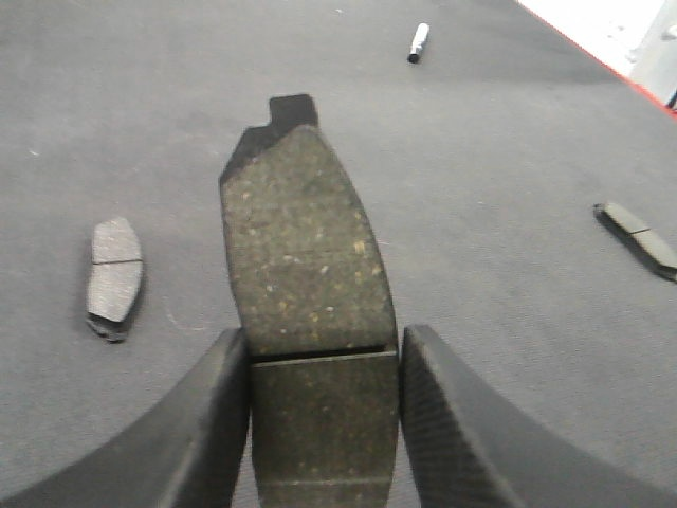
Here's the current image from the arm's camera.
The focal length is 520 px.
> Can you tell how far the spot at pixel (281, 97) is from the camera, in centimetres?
About 14.4 cm
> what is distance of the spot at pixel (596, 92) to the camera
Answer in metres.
About 0.846 m
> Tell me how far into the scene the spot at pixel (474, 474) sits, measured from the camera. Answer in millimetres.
About 71 mm
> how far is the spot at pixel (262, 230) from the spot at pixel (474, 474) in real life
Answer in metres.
About 0.075 m
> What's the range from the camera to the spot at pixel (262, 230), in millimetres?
About 128 mm
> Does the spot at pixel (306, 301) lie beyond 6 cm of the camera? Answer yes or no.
Yes
